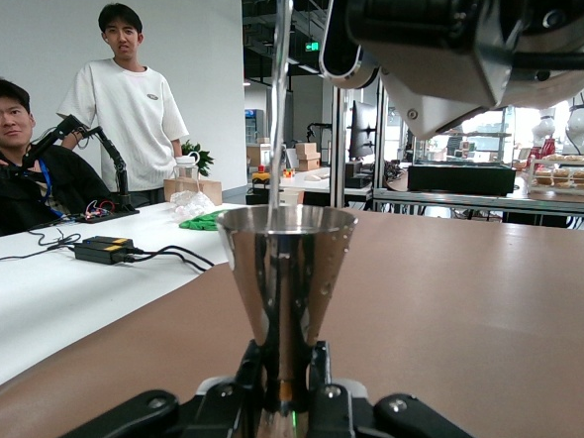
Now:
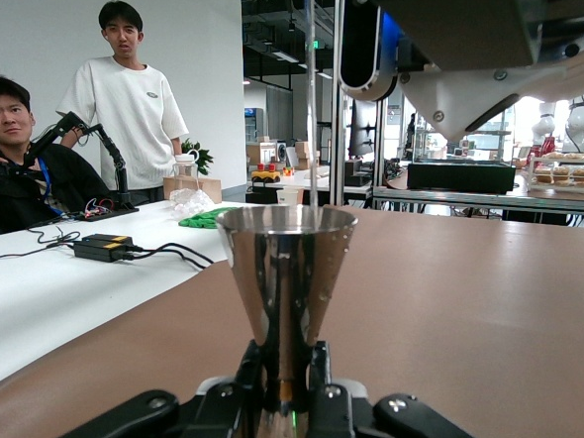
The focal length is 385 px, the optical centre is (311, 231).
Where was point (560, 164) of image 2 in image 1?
[560, 165]
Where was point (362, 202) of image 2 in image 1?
[363, 204]
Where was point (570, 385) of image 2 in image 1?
[570, 389]
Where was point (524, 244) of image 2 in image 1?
[524, 246]
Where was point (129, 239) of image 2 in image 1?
[129, 241]
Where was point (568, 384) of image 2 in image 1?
[568, 388]
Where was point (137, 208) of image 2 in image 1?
[137, 210]
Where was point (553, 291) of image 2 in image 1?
[553, 294]
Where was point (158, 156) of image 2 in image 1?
[159, 157]
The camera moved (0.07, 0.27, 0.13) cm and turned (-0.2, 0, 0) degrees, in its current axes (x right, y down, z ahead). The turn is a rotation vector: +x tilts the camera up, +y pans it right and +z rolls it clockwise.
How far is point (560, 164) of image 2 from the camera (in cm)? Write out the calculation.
In image 1: (560, 165)
Lens distortion: small
With the camera's turn undone = (560, 165) rotated by (0.2, 0, 0) degrees = (560, 164)
Disparity in x = 560 - 560 = 0 px, too small to triangulate
Depth: about 185.7 cm
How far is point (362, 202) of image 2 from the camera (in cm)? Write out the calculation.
In image 1: (363, 204)
Lens distortion: small
With the camera's turn undone = (363, 204) rotated by (0.2, 0, 0) degrees = (363, 203)
Disparity in x = 363 - 362 = 1 px, too small to triangulate
Depth: about 197.1 cm
